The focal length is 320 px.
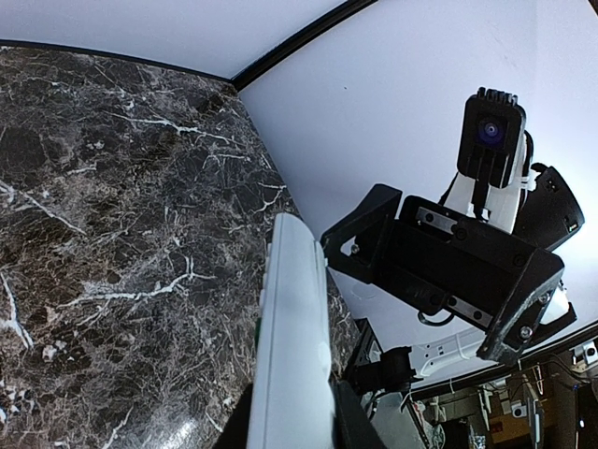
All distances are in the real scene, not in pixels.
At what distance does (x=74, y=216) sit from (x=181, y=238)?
15.5 cm

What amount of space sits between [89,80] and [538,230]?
1.808ft

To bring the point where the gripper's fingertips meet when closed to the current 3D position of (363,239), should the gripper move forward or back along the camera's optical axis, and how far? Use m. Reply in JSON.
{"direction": "forward", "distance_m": 0.112}

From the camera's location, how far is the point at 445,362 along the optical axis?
19.57 inches

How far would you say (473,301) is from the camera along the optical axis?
178 mm

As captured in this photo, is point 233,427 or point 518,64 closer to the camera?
point 233,427

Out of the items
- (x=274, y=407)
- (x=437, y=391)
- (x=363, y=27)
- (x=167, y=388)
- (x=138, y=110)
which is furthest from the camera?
(x=437, y=391)

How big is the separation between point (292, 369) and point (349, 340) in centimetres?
68.8

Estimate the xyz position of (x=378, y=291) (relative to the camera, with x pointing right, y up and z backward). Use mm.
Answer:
(230, -171, -811)

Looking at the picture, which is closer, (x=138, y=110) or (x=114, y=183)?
(x=114, y=183)

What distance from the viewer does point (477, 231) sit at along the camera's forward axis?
6.60 inches

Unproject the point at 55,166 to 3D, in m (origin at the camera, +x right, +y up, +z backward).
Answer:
(-0.263, 0.066, -0.287)

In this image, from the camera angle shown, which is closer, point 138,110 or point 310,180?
point 138,110

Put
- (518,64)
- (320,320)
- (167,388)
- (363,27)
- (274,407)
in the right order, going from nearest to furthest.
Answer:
(274,407), (320,320), (167,388), (518,64), (363,27)

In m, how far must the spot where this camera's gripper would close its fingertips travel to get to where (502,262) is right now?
0.140

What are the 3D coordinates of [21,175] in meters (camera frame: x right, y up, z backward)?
(-0.279, 0.052, -0.246)

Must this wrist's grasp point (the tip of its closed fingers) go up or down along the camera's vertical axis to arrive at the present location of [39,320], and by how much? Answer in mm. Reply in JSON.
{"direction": "down", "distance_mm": 31}

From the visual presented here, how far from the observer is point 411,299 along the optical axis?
19.7 cm

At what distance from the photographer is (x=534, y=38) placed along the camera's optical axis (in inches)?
19.85

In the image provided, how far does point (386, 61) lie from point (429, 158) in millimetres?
252

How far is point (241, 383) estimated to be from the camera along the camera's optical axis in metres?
0.393

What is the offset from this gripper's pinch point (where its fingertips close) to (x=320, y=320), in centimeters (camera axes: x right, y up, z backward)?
(0.7, 2.6, -0.2)

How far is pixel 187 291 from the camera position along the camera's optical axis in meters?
0.388

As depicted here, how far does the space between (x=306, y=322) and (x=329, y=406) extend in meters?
0.025

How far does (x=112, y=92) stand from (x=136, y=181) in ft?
0.509

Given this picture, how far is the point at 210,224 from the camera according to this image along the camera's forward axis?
47.9cm

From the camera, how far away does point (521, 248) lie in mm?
149
